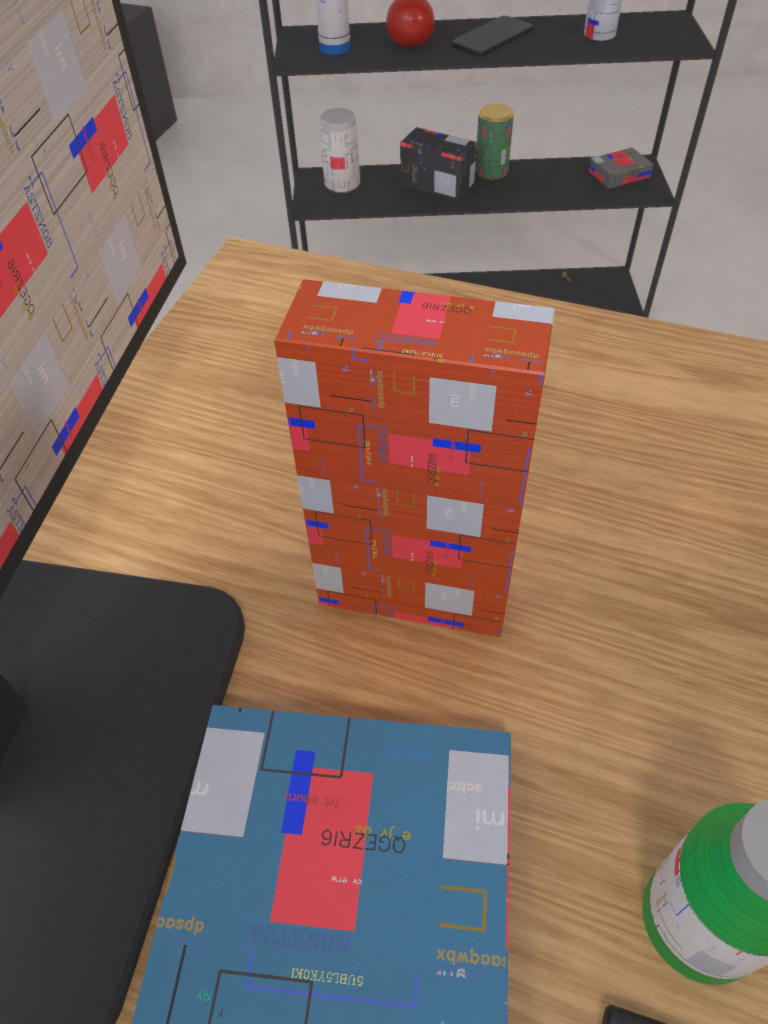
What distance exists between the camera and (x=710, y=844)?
0.281m

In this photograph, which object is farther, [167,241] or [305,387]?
[167,241]

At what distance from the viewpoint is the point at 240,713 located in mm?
375

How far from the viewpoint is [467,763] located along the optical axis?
1.174 ft

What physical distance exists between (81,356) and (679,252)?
1.802 metres

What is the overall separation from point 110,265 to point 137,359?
0.172 m

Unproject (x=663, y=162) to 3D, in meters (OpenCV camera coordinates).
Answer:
(0.733, -0.917, 2.141)

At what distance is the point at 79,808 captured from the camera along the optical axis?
366 mm

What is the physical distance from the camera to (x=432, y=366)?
0.290 metres

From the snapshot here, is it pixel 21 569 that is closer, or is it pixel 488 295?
pixel 21 569

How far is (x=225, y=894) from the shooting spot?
1.074ft

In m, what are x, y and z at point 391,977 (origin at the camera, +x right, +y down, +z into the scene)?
(0.003, 0.176, 0.308)

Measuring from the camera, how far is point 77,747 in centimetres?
38.4

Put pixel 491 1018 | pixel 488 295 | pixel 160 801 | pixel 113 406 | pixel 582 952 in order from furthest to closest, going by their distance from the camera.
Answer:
pixel 488 295 → pixel 113 406 → pixel 160 801 → pixel 582 952 → pixel 491 1018

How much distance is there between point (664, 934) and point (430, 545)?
0.182m

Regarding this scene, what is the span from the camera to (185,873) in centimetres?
33.3

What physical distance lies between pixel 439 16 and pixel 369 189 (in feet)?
3.407
